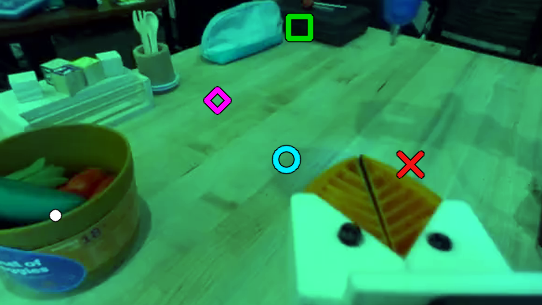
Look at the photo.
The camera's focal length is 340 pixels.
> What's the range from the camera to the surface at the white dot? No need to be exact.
256 mm
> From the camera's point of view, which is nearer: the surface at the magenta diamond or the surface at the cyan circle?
the surface at the cyan circle
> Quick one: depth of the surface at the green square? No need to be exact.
840 mm
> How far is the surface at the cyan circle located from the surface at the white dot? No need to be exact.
279 mm
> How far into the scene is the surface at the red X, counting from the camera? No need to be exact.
464 mm
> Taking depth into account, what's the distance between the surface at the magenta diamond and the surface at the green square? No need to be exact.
376 mm
